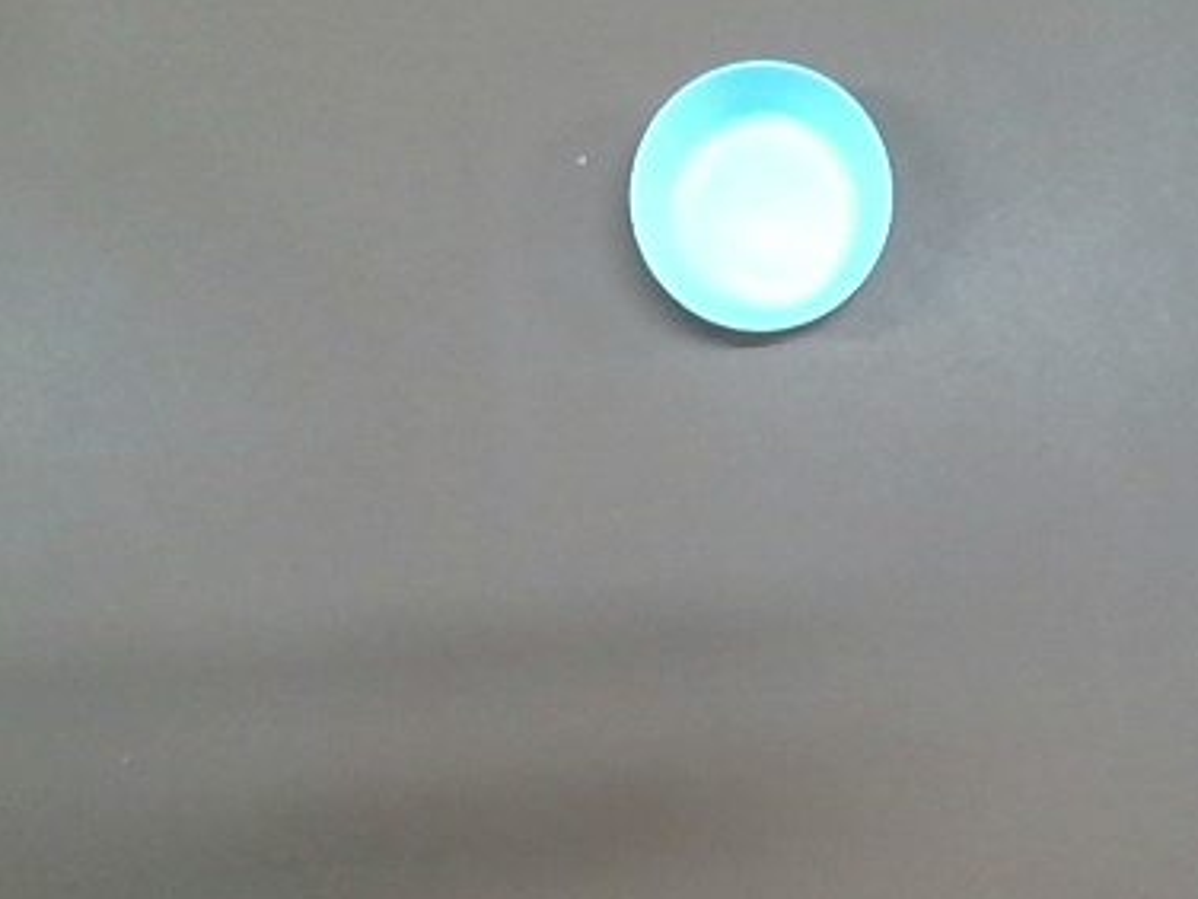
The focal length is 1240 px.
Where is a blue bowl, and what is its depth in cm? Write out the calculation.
Pixel: (756, 192)
Edges: (761, 62), (761, 333)
Apparent size = 333 - 62 = 271 px
True size ≈ 12.5 cm
Depth = focal length · true size / apparent size = 1240 · 12.5 / 271 = 57.2 cm
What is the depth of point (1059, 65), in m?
0.590
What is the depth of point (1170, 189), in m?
0.596
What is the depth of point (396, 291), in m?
0.610
